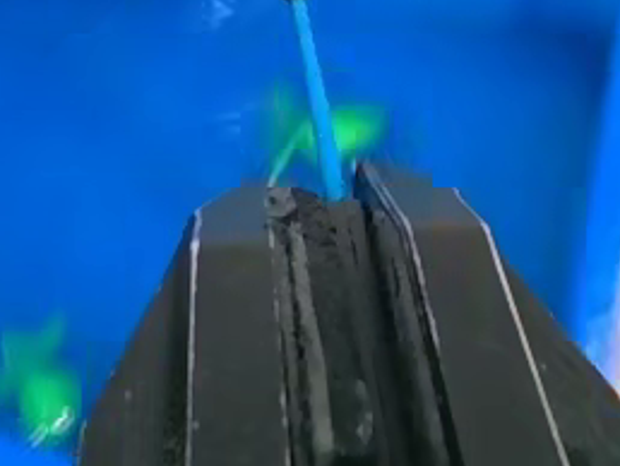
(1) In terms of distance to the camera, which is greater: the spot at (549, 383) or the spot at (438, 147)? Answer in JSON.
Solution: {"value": "spot at (438, 147)"}
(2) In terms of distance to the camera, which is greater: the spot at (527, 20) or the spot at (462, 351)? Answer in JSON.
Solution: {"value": "spot at (527, 20)"}
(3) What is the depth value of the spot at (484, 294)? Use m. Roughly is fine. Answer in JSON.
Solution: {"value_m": 0.07}
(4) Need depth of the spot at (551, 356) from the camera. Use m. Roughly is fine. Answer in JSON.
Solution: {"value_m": 0.07}
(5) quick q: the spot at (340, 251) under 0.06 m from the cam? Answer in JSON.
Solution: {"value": false}
